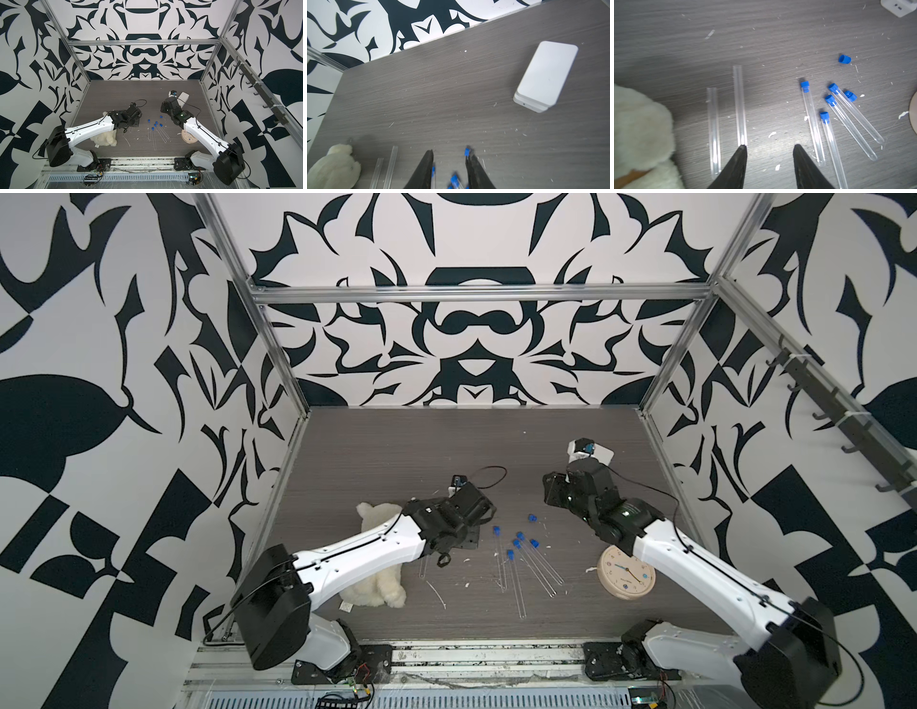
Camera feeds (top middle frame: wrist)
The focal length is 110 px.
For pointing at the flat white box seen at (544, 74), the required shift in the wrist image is up.
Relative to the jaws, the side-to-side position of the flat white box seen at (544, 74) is 18.9cm to the right.
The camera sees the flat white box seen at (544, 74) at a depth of 22.0cm.
